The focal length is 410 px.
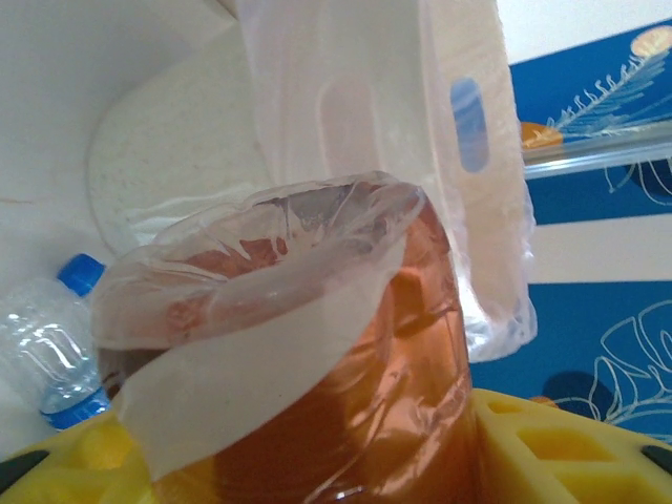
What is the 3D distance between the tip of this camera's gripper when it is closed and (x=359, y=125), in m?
0.127

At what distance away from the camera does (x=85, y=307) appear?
0.957 feet

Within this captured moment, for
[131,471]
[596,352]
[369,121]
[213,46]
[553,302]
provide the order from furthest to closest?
[553,302], [596,352], [213,46], [369,121], [131,471]

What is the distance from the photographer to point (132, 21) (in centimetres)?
38.6

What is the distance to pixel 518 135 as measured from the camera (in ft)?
1.248

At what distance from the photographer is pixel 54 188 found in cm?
31.7

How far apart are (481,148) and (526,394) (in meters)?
0.511

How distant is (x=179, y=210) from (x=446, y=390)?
24.3cm

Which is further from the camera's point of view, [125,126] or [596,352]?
[596,352]

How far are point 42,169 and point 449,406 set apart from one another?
1.161 ft

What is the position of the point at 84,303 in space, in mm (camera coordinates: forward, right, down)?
(293, -181, 38)

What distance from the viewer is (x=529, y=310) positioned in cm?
31.0

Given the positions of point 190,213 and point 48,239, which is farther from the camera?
point 48,239

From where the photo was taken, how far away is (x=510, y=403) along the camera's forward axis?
79 mm

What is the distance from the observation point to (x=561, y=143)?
2.455ft

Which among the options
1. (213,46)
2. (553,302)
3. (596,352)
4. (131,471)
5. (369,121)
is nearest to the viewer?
(131,471)

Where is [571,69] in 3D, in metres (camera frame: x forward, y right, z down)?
(0.569, 0.327, -0.253)

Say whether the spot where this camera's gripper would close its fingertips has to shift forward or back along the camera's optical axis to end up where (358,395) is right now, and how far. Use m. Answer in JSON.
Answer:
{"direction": "back", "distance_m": 0.034}

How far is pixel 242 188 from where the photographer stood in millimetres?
232

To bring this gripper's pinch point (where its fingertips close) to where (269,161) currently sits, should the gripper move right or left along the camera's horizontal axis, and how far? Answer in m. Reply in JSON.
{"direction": "left", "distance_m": 0.036}

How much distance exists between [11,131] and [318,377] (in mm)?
350

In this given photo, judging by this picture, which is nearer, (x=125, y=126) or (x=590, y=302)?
(x=125, y=126)

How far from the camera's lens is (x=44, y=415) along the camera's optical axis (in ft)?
0.904

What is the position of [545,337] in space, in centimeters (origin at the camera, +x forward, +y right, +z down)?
(72.0, 36.6, 15.1)

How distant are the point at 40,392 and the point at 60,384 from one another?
0.046ft

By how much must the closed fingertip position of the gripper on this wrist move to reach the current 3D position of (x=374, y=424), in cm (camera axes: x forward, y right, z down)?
(-3.3, 0.4, -1.0)

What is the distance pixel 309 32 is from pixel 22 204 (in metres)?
0.253
